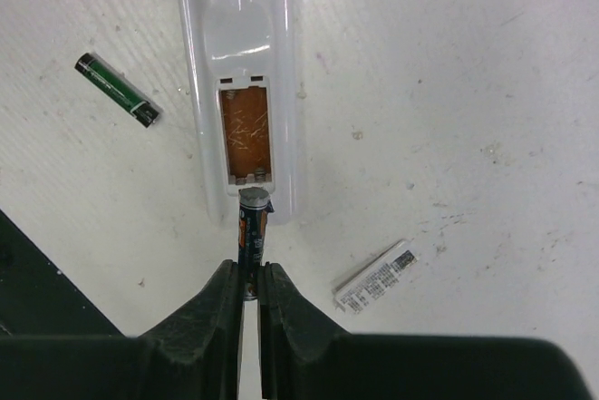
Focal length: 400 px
Before I go further, how long is the small white barcoded tag?

I make the small white barcoded tag about 2.1 inches.

Can you tell how far the small white barcoded tag is from the camera?

Somewhere near 9.5 inches.

How far into the scene is the green battery, counting from the camera?

Estimated at 7.2 inches.

